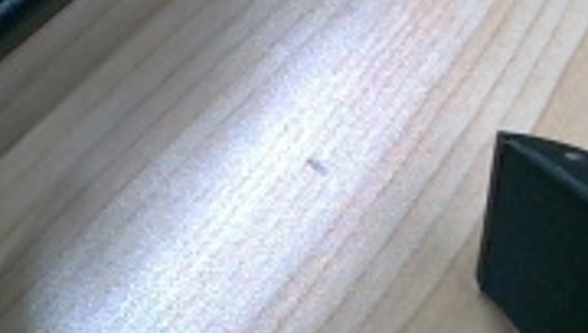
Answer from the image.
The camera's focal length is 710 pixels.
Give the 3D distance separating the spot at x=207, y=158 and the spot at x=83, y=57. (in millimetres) about 30 millimetres
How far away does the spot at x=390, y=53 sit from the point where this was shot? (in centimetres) about 12.9 centimetres
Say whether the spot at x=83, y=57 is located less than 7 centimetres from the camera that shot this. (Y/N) N
